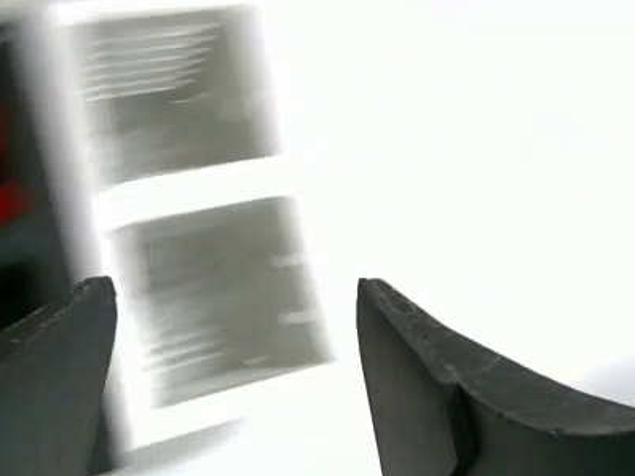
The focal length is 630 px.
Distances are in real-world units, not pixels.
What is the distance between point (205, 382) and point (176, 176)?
12.1cm

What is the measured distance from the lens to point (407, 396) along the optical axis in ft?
0.345

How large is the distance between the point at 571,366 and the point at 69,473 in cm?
43.1

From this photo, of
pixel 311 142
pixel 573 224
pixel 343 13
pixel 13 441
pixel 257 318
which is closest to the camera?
pixel 13 441

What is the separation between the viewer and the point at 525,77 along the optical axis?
1.701 ft

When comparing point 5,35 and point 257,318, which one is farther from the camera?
point 257,318

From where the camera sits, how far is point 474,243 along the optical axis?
46.7 cm

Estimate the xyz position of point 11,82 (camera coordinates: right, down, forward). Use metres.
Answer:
(-0.127, -0.065, 0.247)

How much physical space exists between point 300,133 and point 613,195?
0.267m

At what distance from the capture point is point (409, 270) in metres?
0.444

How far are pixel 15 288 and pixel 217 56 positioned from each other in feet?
0.446

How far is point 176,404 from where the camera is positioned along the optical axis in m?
0.246

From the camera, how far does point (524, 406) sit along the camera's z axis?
0.246 ft

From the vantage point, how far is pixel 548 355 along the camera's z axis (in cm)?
47.0

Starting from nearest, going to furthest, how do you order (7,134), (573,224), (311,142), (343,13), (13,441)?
1. (13,441)
2. (7,134)
3. (311,142)
4. (343,13)
5. (573,224)

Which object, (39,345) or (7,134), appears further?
(7,134)

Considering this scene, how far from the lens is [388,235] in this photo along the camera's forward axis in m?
0.443

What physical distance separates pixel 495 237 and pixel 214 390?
28.8 cm

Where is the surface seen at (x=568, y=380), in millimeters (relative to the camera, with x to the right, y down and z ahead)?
(181, 103, 472)

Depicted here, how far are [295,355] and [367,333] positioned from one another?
0.143 metres

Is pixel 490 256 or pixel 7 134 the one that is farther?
pixel 490 256

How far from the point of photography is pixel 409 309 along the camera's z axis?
12.1 centimetres

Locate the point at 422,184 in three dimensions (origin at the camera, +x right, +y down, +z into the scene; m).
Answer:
(0.075, -0.039, 0.462)
